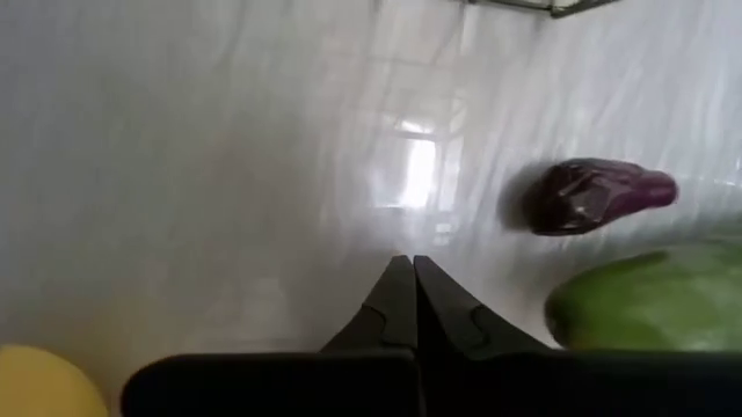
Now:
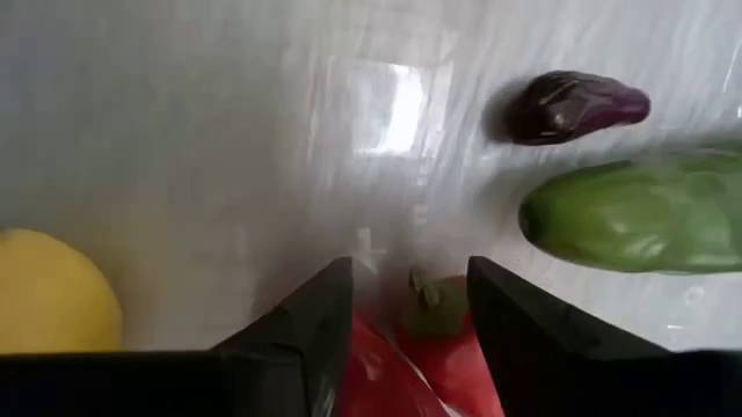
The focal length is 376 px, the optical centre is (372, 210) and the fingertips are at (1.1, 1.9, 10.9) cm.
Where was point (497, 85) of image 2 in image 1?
[512, 173]
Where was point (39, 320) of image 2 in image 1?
out of view
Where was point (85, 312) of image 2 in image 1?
out of view
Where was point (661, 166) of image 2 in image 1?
[699, 257]
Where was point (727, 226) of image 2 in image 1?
out of view
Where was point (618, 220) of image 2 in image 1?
[659, 322]
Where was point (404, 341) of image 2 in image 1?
out of view
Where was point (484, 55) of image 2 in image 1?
[496, 139]
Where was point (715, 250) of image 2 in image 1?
out of view
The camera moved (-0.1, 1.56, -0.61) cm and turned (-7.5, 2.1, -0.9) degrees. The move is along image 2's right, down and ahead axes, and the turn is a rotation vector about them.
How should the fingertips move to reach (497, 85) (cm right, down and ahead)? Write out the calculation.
Match in image 1: (512, 173)
Lens distortion: small
With the camera's turn undone = (512, 173) rotated by (7.5, -2.1, 0.9) degrees = (500, 125)
Disparity in y = 125 - 85 = 40 px
Pixels from centre = 125 - 210 = -85 px
Depth = (focal length * move down - pixels from centre * move ahead) / disparity = (376 * 1.56 - (-85) * (-0.61)) / 40 = (586.56 - 51.85) / 40 = 534.71 / 40 = 13.4 cm
Right of the camera = (x - centre x) * depth / focal length = (497 - 372) * 13.4 / 376 = 4.5 cm
Down from the camera = (y - centre y) * depth / focal length = (85 - 210) * 13.4 / 376 = -4.5 cm
From the fingertips = (right, down, depth) - fingertips = (4.5, -4.5, 13.4) - (1.1, 1.9, 10.9) = (3.4, -6.4, 2.5) cm
Would closing now pinch that exact spot? no
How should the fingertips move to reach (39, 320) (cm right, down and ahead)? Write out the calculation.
Match in image 1: out of view, so can't triangulate
Estimated depth ≈ 9.0 cm
Right of the camera ≈ -8.1 cm
Down from the camera ≈ 2.7 cm
From the fingertips = (right, down, depth) - fingertips = (-8.1, 2.7, 9.0) - (1.1, 1.9, 10.9) = (-9.2, 0.8, -1.9) cm
Would closing now pinch that exact spot? no
